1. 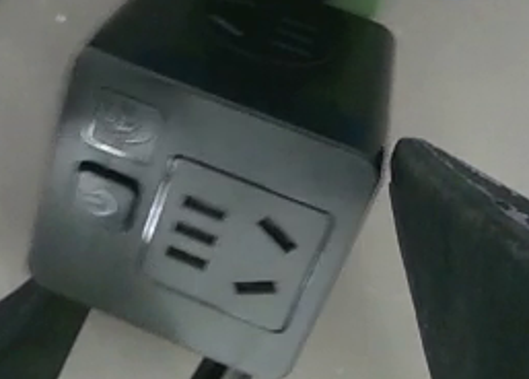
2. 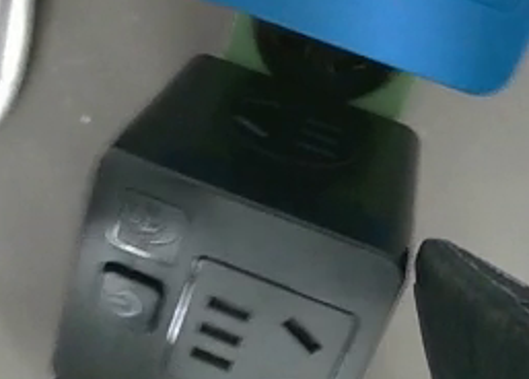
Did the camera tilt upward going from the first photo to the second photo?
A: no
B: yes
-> B: yes
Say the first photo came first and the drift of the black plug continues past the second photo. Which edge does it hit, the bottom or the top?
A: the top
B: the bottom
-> B: the bottom
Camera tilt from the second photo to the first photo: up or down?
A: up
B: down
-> B: down
